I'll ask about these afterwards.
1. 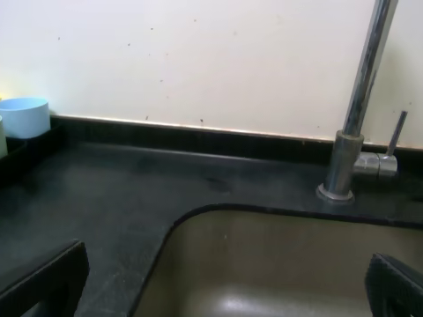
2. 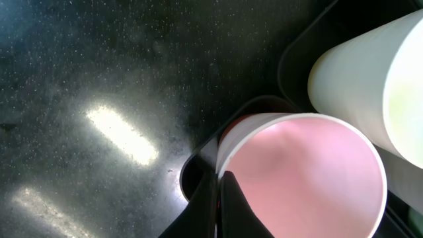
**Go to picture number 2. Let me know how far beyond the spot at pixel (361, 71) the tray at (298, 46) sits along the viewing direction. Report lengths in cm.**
It's 6.7cm deeper.

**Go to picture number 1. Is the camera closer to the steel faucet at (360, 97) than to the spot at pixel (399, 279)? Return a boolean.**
False

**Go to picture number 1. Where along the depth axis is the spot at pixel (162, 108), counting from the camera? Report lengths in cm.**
About 52.7cm from the camera.

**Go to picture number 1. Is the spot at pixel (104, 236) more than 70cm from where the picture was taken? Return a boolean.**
False

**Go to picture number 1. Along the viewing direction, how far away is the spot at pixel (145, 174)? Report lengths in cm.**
Roughly 47.8cm.

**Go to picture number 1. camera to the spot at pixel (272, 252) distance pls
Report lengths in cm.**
Depth: 43.3cm.

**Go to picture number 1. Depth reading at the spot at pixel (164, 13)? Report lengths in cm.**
Somewhere near 45.7cm.

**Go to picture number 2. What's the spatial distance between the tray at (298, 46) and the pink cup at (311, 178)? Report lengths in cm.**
Estimated: 10.0cm.

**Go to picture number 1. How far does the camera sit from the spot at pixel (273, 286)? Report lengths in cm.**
The spot at pixel (273, 286) sits about 46.2cm away.

